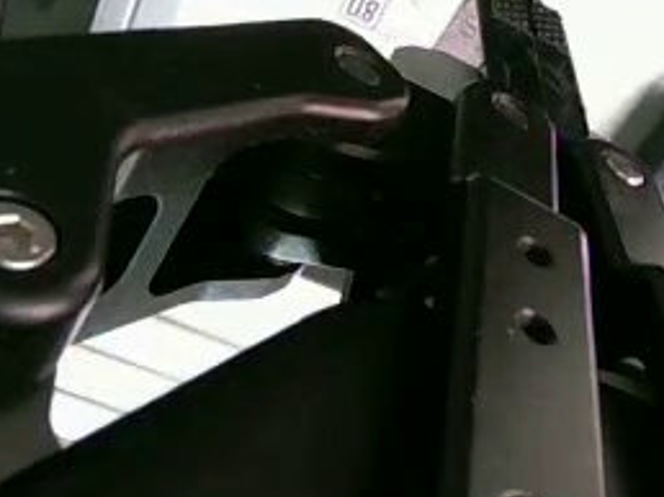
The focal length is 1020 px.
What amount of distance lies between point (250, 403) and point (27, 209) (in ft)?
0.071

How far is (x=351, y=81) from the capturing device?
111mm

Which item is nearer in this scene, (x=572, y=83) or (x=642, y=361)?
(x=642, y=361)

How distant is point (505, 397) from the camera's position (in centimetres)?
7.5

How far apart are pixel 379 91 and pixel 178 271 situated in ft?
0.096

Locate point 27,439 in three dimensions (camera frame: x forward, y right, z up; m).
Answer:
(0.075, -0.021, -0.013)

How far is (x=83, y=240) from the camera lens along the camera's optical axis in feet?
0.256

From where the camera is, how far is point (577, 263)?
9.5cm

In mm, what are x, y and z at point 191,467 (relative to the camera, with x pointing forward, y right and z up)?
(71, -9, -14)

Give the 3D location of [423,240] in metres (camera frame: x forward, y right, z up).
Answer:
(0.117, 0.011, 0.001)

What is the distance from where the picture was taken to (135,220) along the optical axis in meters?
0.099

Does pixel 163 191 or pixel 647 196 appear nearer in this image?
pixel 163 191

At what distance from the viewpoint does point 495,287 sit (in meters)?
0.086

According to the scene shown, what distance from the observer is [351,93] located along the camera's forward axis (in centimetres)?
11.0

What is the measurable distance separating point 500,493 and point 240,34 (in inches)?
2.42

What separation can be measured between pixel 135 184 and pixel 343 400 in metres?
0.028

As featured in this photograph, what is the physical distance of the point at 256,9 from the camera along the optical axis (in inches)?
8.49

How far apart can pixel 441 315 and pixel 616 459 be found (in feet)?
0.062

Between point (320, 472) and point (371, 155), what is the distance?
0.048 m

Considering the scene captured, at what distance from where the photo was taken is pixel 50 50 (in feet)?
0.310

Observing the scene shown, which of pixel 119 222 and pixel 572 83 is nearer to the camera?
pixel 119 222
